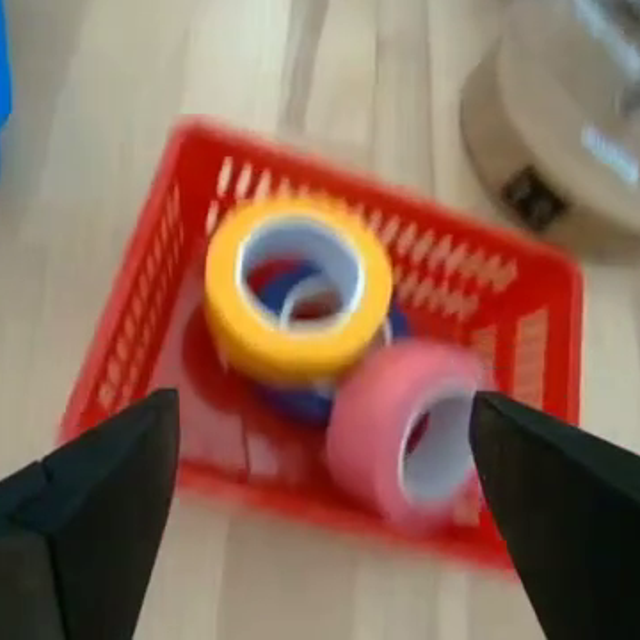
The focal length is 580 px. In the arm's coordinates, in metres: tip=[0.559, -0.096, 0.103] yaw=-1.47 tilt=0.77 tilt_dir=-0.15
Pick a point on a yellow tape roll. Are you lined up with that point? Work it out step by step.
Yellow tape roll: pixel (308, 230)
Where the gripper would land if it went straight down: (235, 480)
Offset right in the image ≈ 0.014 m
Offset up in the image ≈ 0.075 m
Image right, in the arm's axes = (cos(yaw), sin(yaw)) = (cos(-1.47), sin(-1.47)) = (0.101, -0.995)
Image up, in the arm's axes = (-sin(yaw), cos(yaw)) = (0.995, 0.101)
Move = offset right × image right + offset up × image up = 0.014 × (0.101, -0.995) + 0.075 × (0.995, 0.101) = (0.076, -0.006) m
New position = tip + move = (0.559, -0.096) + (0.076, -0.006) = (0.635, -0.102) m
Length of the move = √(0.076² + (-0.006)²) = 0.076 m
Lined up (within 0.02 m)? 0.076 ≥ 0.02, so no
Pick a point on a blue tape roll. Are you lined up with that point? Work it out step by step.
Blue tape roll: pixel (304, 406)
Where the gripper would land if it went straight down: (235, 480)
Offset right in the image ≈ 0.020 m
Offset up in the image ≈ 0.023 m
Image right, in the arm's axes = (cos(yaw), sin(yaw)) = (cos(-1.47), sin(-1.47)) = (0.101, -0.995)
Image up, in the arm's axes = (-sin(yaw), cos(yaw)) = (0.995, 0.101)
Move = offset right × image right + offset up × image up = 0.020 × (0.101, -0.995) + 0.023 × (0.995, 0.101) = (0.025, -0.018) m
New position = tip + move = (0.559, -0.096) + (0.025, -0.018) = (0.584, -0.114) m
Length of the move = √(0.025² + (-0.018)²) = 0.031 m
Lined up (within 0.02 m)? 0.031 ≥ 0.02, so no
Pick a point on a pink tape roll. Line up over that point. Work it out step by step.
Pink tape roll: pixel (418, 379)
Where the gripper would land if it went straight down: (235, 480)
Offset right in the image ≈ 0.048 m
Offset up in the image ≈ 0.026 m
Image right, in the arm's axes = (cos(yaw), sin(yaw)) = (cos(-1.47), sin(-1.47)) = (0.101, -0.995)
Image up, in the arm's axes = (-sin(yaw), cos(yaw)) = (0.995, 0.101)
Move = offset right × image right + offset up × image up = 0.048 × (0.101, -0.995) + 0.026 × (0.995, 0.101) = (0.031, -0.045) m
New position = tip + move = (0.559, -0.096) + (0.031, -0.045) = (0.590, -0.141) m
Length of the move = √(0.031² + (-0.045)²) = 0.055 m
Lined up already (within 0.02 m)? 0.055 ≥ 0.02, so no
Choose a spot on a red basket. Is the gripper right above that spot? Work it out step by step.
Red basket: pixel (489, 290)
Where the gripper would land if it went straight down: (235, 480)
Offset right in the image ≈ 0.095 m
Offset up in the image ≈ 0.072 m
Image right, in the arm's axes = (cos(yaw), sin(yaw)) = (cos(-1.47), sin(-1.47)) = (0.101, -0.995)
Image up, in the arm's axes = (-sin(yaw), cos(yaw)) = (0.995, 0.101)
Move = offset right × image right + offset up × image up = 0.095 × (0.101, -0.995) + 0.072 × (0.995, 0.101) = (0.081, -0.087) m
New position = tip + move = (0.559, -0.096) + (0.081, -0.087) = (0.640, -0.183) m
Length of the move = √(0.081² + (-0.087)²) = 0.119 m
Lined up (within 0.02 m)? 0.119 ≥ 0.02, so no
